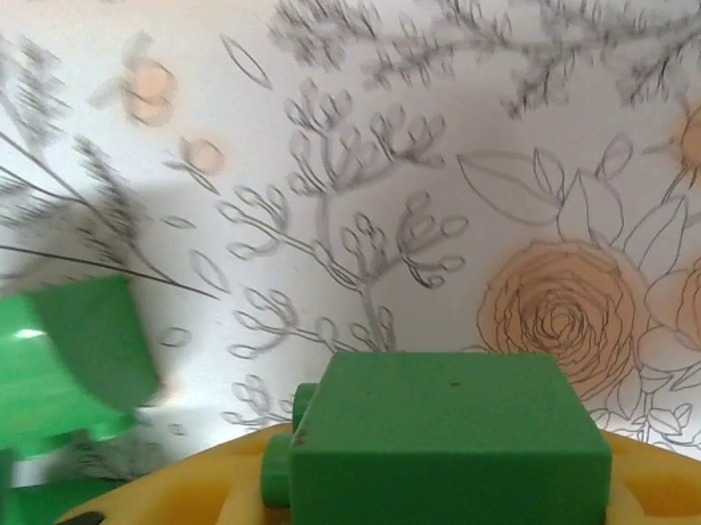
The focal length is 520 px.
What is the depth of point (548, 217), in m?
0.12
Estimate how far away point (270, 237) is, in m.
0.12
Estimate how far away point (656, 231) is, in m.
0.12
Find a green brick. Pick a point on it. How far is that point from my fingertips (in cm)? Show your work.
Where the fingertips would meet: at (430, 449), depth ≈ 9.3 cm
Green brick: at (434, 461), depth ≈ 6.0 cm
Ahead = object depth - fingertip depth = 6.0 - 9.3 = -3.3 cm
Right of the fingertips ≈ 0.0 cm
Down from the fingertips ≈ -1.1 cm
Total distance = √(ahead² + right² + down²) = √((-3.3)² + 0.0² + (-1.1)²) = 3.5 cm
